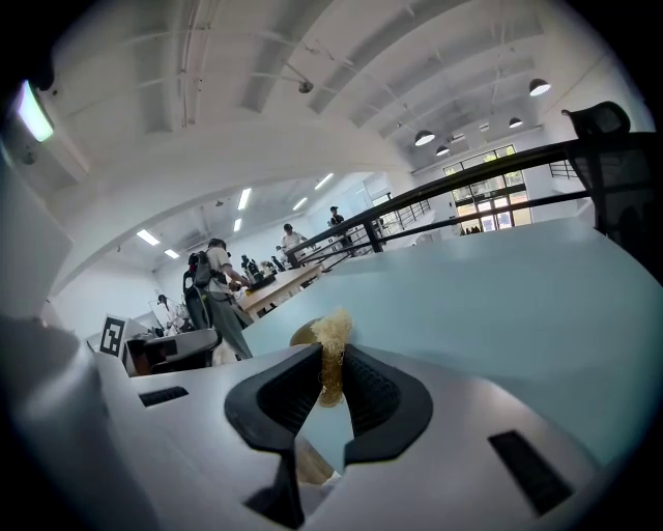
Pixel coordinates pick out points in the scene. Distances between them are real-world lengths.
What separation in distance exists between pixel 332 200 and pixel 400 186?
2714mm

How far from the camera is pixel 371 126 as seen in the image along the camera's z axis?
364.1cm

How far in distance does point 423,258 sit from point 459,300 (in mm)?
311

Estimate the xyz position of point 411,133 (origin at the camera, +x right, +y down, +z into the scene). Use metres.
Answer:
(2.675, -4.470, 4.016)

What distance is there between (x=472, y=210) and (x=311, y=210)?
6.746 m

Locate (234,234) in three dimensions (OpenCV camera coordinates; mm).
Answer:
(-3753, -1174, 5378)

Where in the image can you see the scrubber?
[334, 333]

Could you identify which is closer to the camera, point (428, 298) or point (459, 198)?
point (428, 298)

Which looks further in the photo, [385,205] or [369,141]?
[369,141]

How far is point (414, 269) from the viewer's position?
1.685 ft

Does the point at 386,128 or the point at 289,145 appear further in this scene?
the point at 386,128

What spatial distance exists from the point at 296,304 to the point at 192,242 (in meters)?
6.158

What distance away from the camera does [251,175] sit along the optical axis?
2096 millimetres

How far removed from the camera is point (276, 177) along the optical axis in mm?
2373

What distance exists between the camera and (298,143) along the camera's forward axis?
2588 mm

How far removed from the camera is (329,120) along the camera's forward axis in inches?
118.72

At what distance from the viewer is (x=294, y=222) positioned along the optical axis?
20.220 feet

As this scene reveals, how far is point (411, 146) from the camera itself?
4.856 metres
